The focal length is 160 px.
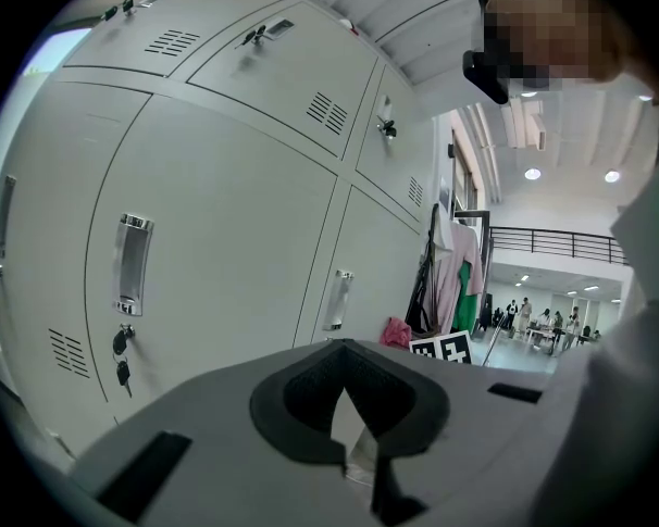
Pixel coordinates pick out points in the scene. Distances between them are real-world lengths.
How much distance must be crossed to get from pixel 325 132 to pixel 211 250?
24.0 centimetres

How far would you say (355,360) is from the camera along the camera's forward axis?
0.287 feet

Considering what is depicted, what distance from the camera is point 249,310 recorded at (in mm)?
198

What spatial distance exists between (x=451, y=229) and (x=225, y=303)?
1224mm

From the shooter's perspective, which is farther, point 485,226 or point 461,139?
point 461,139

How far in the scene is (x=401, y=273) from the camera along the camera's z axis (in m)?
0.379

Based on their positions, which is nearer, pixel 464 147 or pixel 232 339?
pixel 232 339

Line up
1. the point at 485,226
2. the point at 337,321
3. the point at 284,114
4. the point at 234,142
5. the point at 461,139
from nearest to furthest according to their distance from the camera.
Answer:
1. the point at 234,142
2. the point at 284,114
3. the point at 337,321
4. the point at 485,226
5. the point at 461,139

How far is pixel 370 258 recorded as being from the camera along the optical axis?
30.9cm

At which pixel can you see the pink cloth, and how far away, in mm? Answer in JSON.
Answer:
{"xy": [396, 331], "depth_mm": 366}

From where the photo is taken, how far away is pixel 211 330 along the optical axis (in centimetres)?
17.3

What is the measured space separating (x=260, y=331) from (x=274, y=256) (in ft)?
0.345

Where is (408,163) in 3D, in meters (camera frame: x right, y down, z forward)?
(0.197, -0.254, 0.349)

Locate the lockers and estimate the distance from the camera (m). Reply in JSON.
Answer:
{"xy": [218, 237], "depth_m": 0.168}

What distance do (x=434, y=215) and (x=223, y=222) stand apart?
3.739 feet

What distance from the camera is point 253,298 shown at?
7.86 inches

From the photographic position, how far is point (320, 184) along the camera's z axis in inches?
9.06

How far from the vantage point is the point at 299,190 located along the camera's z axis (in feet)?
0.703

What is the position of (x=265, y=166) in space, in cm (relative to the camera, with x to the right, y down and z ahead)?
(-8.2, -12.3, 18.4)
